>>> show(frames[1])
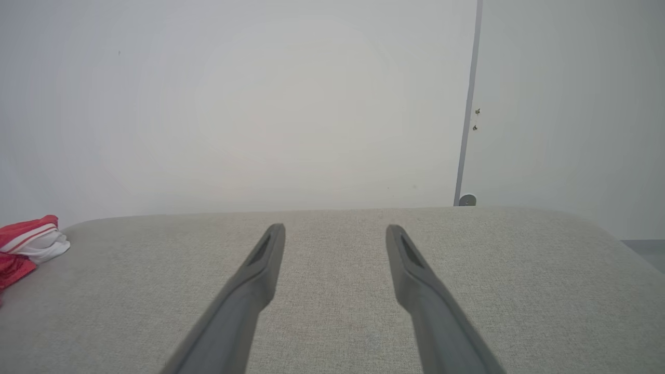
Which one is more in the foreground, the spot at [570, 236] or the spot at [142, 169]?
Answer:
the spot at [570, 236]
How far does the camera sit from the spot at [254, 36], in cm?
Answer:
53.6 cm
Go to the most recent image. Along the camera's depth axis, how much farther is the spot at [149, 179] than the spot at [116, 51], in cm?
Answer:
12.9 cm
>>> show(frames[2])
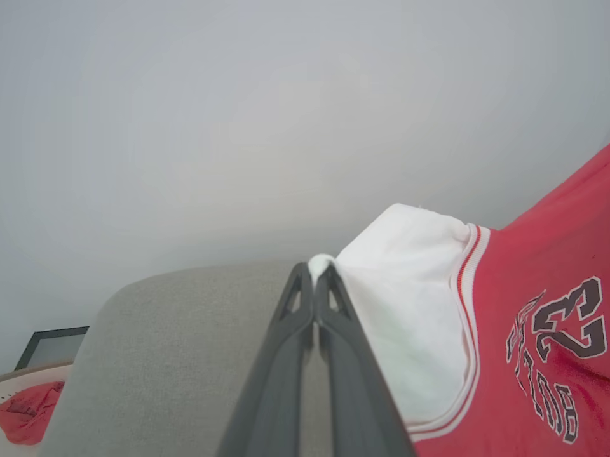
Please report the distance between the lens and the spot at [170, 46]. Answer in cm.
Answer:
40.0 cm
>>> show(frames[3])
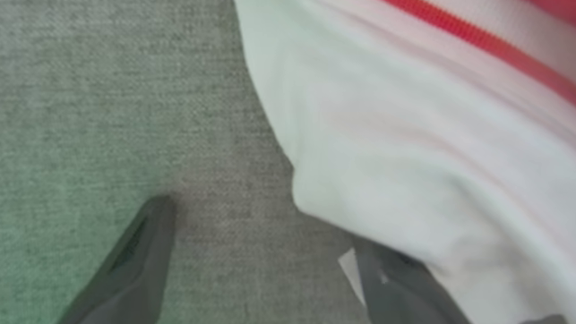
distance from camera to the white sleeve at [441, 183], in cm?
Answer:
8.1 cm
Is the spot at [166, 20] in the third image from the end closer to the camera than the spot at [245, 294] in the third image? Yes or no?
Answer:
no
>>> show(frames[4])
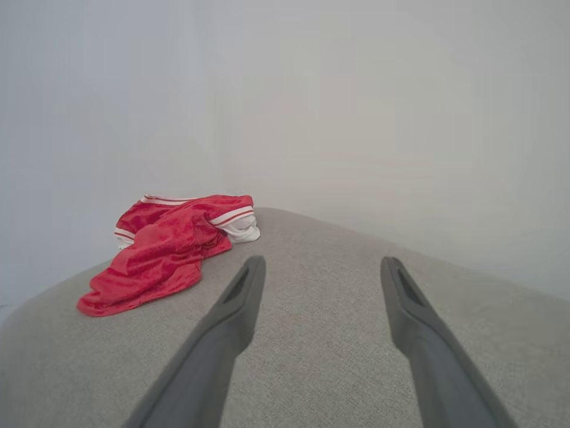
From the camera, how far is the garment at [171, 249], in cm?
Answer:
42.6 cm
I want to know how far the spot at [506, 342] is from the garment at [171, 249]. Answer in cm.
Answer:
41.1 cm
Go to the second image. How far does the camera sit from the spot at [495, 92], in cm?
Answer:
48.1 cm
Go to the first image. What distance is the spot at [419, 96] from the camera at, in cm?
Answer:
55.7 cm
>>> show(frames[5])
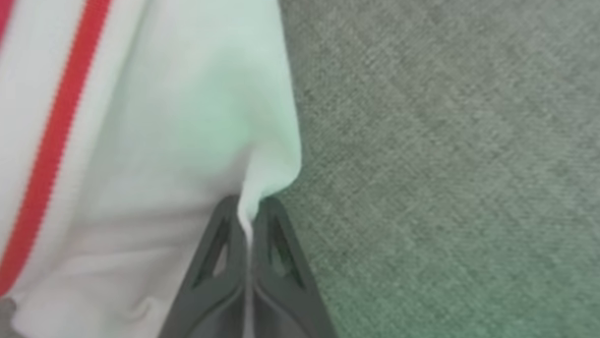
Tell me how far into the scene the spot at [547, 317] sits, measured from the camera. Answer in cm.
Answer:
9.7 cm
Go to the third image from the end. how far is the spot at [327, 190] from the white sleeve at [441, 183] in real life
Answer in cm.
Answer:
2.1 cm
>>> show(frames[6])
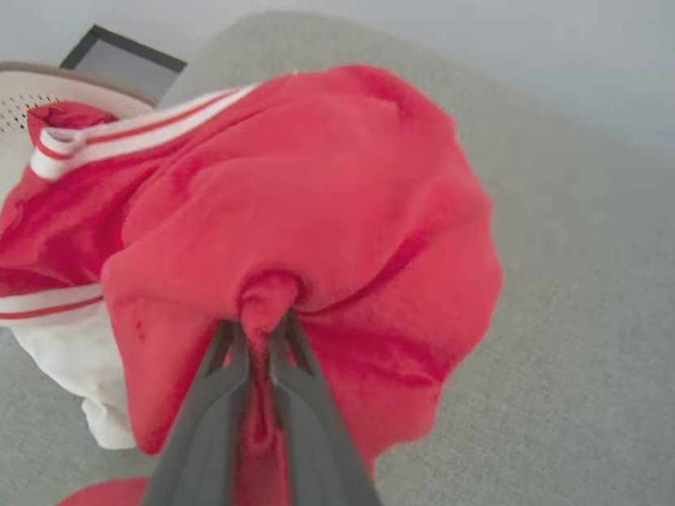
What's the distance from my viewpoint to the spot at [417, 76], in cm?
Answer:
28.6 cm
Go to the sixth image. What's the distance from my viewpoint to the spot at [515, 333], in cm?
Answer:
23.3 cm
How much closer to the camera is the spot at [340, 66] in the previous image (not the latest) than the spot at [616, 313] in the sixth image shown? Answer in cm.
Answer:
15.4 cm
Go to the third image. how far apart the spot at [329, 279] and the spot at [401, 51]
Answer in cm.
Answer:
4.9 cm
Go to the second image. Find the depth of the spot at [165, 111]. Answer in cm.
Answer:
46.1 cm
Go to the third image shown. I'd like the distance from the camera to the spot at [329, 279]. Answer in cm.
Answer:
9.5 cm
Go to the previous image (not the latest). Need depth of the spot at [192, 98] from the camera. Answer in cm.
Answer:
8.6 cm
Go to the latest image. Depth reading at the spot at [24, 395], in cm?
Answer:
17.8 cm
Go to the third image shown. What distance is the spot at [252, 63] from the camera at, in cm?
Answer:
8.3 cm
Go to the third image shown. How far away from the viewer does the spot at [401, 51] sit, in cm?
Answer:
7.9 cm
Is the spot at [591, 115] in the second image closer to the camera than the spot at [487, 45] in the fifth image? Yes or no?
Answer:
no
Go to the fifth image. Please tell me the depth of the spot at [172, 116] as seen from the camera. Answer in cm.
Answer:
8.7 cm
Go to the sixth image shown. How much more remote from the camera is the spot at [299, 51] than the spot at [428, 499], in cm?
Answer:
8.2 cm
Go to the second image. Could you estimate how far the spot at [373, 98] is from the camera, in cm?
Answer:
47.5 cm
